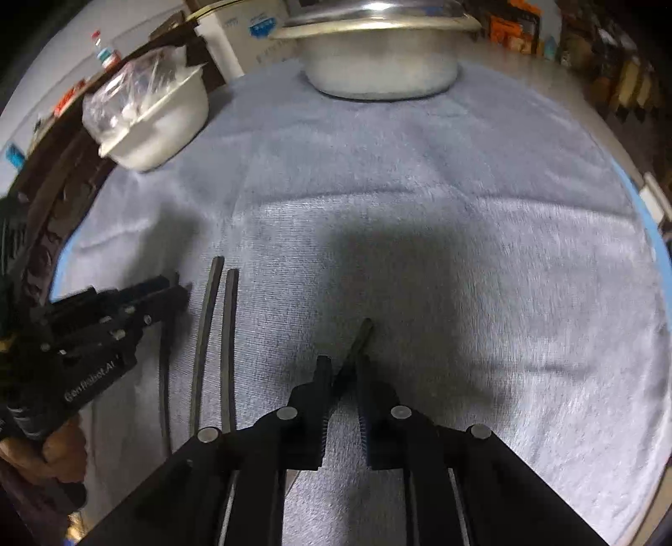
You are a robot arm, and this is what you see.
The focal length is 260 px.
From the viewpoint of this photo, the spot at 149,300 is 123 mm away.
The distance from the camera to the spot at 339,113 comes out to 203 mm.
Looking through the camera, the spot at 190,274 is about 167 mm away.
